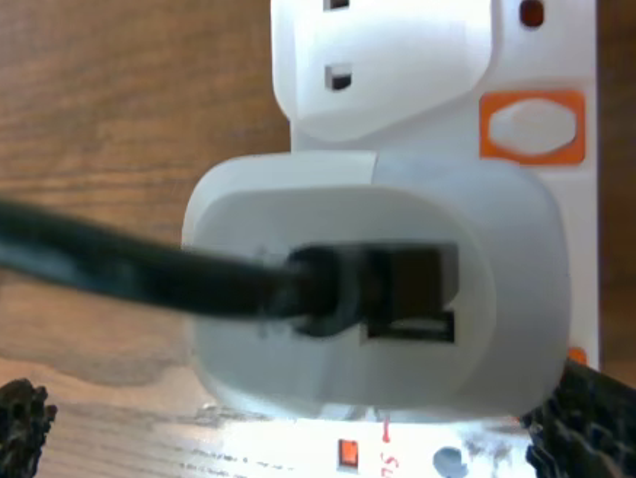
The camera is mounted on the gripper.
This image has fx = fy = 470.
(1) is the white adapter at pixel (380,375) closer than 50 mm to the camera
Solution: no
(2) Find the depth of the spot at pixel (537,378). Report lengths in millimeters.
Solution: 75 mm
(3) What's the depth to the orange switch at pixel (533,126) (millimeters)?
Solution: 103 mm
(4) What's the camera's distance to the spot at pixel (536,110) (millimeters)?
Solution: 103 mm
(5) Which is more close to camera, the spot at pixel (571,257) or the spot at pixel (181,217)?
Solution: the spot at pixel (571,257)
